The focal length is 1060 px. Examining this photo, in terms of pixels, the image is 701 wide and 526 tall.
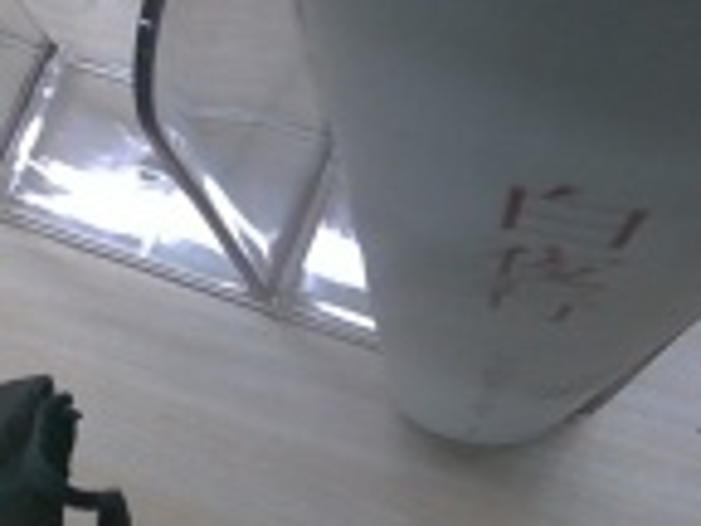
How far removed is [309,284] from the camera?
25.9cm

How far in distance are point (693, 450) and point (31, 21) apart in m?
0.198

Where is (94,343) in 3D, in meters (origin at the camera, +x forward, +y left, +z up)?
(0.263, 0.064, -0.020)

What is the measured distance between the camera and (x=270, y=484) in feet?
0.817

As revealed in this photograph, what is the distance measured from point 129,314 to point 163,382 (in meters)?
0.020

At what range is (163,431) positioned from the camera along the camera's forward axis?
255 mm

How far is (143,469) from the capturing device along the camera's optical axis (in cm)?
25.4

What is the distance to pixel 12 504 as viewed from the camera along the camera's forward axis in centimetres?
8.1

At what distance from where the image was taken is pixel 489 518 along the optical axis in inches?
9.50

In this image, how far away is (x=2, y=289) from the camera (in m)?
0.270

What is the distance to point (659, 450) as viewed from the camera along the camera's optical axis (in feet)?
0.790

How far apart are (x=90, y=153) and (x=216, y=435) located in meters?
0.081

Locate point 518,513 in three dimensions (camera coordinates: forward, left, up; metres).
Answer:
(0.241, -0.039, -0.058)

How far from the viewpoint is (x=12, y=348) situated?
266mm

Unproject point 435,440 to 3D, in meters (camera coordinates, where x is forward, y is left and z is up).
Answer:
(0.247, -0.020, -0.042)
